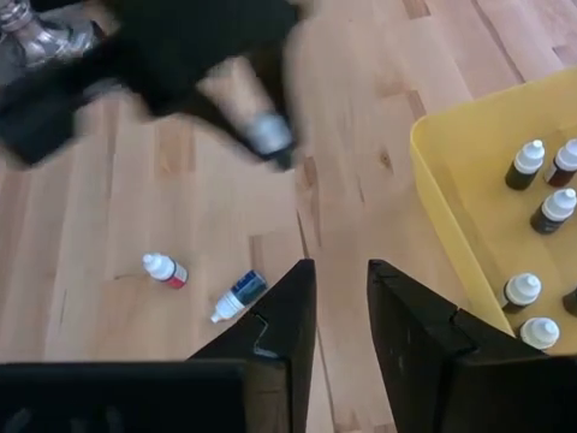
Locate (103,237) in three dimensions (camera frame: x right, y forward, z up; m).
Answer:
(-0.166, 0.363, -0.019)

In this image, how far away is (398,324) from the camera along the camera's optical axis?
84mm

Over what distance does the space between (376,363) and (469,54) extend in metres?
0.301

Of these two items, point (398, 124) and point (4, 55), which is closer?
point (398, 124)

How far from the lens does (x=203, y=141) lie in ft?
1.275

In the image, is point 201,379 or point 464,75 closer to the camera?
point 201,379

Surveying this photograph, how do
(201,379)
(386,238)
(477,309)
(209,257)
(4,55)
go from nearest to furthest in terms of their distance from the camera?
(201,379), (477,309), (386,238), (209,257), (4,55)

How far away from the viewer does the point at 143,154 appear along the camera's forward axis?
1.306 ft

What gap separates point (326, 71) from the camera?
0.397 meters

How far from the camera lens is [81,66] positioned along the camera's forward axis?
0.151 metres

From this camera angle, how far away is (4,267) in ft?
1.218

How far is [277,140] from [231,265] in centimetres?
14.9

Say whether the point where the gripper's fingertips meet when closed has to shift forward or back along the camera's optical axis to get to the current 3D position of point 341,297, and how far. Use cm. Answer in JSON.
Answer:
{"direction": "forward", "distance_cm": 18.3}

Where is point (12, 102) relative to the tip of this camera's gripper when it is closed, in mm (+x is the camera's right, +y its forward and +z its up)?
(-115, 35, 58)

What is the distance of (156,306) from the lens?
32.2 centimetres

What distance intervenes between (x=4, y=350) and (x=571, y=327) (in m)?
0.431

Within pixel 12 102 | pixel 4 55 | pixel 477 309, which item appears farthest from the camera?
pixel 4 55

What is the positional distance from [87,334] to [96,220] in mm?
105

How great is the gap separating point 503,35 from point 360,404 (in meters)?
0.363

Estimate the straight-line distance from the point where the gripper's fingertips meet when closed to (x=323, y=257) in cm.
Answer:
20.1

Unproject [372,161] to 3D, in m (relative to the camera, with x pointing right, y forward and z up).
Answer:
(0.073, 0.338, 0.048)

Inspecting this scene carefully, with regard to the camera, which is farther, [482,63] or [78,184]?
[78,184]

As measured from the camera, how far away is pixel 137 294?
1.081 feet

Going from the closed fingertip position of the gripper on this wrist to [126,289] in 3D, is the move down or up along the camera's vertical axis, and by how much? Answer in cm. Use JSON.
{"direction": "down", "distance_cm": 4.3}

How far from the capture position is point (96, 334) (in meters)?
0.322

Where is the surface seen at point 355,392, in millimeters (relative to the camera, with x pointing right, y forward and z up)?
(45, 261, -118)

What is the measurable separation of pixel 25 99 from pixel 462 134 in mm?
265
